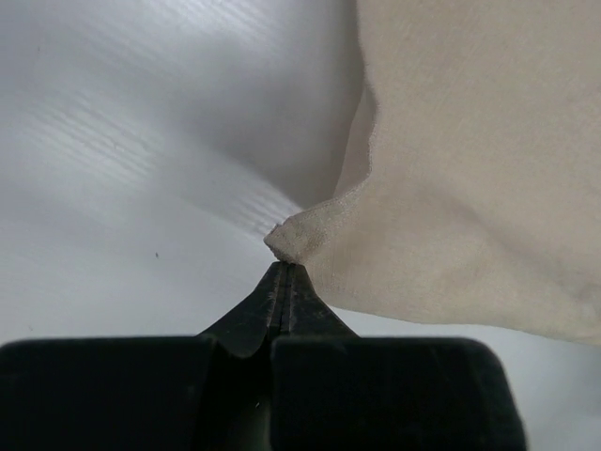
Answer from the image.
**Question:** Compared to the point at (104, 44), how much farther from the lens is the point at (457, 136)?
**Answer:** The point at (457, 136) sits deeper in the scene than the point at (104, 44), by 1.6 inches.

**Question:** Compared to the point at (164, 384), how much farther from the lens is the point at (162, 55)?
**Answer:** The point at (162, 55) sits deeper in the scene than the point at (164, 384), by 5.3 inches.

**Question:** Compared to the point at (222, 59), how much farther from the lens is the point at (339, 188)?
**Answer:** The point at (339, 188) sits deeper in the scene than the point at (222, 59), by 1.6 inches.

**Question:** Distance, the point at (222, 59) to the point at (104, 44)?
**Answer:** The vector from the point at (222, 59) to the point at (104, 44) has a length of 2.0 inches.

